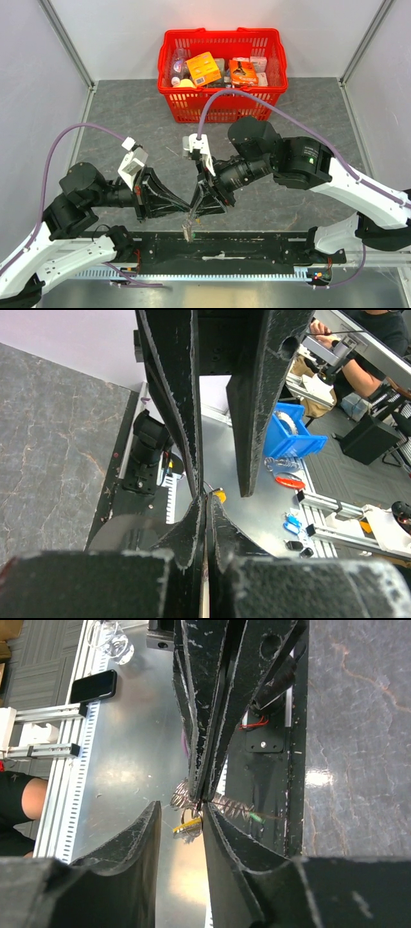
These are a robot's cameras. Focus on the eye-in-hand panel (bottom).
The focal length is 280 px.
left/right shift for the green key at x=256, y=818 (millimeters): right by 134
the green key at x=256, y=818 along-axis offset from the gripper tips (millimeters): 173
